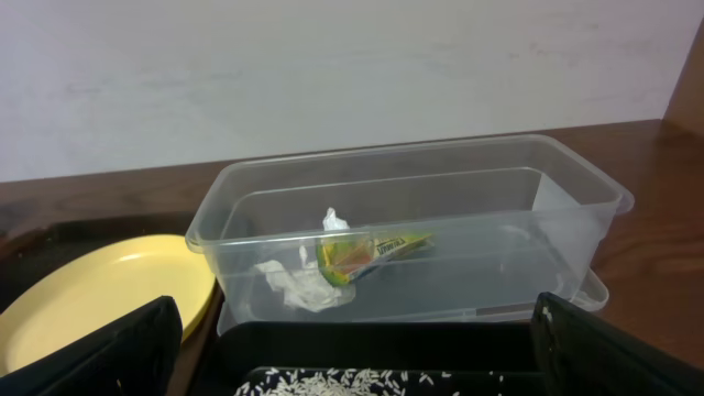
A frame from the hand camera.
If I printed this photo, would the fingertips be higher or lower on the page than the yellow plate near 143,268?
The fingertips are lower in the photo.
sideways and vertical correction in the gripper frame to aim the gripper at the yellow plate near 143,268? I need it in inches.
Move the gripper 8.8 in to the left and 6.2 in down.
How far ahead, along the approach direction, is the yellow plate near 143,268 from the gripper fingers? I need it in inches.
Roughly 9.5 in ahead of the tips.
